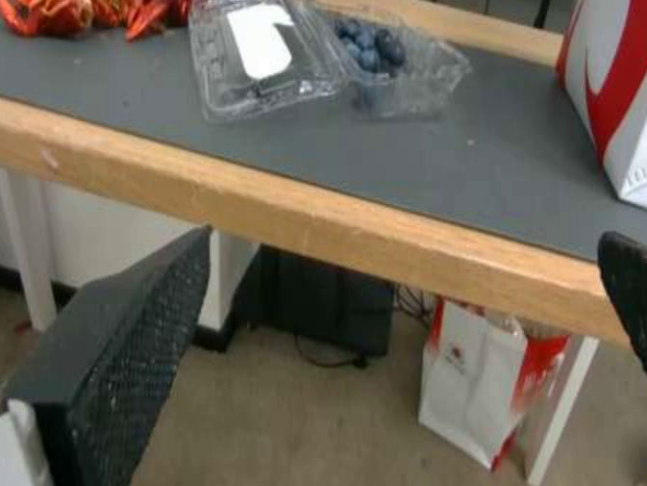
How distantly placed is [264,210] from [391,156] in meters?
0.104

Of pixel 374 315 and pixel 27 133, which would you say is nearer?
pixel 27 133

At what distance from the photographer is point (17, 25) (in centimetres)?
38.9

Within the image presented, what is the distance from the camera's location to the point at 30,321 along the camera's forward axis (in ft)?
4.261

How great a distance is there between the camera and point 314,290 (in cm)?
138.1

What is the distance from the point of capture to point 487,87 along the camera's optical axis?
47.3 centimetres

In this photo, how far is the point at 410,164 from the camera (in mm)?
317

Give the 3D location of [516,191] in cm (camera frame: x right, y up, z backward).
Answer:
(13.1, 2.6, -30.7)

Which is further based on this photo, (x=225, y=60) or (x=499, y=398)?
(x=499, y=398)

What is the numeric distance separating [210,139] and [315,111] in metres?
0.090

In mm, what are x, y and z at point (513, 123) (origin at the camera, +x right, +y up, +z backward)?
(171, 80, -405)

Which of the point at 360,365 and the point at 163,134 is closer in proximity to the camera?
the point at 163,134

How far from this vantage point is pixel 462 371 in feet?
3.495

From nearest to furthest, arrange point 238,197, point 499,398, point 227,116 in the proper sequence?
point 238,197, point 227,116, point 499,398

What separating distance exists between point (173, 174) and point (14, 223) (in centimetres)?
105.7

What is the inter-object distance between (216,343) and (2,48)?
95.5cm

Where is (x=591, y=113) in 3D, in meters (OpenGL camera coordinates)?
(0.233, 0.084, -0.384)

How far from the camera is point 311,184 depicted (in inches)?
11.15

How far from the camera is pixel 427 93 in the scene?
0.366 meters

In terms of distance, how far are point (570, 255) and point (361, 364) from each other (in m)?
1.069

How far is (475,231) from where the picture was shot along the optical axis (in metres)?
0.268

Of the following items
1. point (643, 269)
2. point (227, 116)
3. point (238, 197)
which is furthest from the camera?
point (227, 116)

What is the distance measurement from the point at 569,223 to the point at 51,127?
323 mm
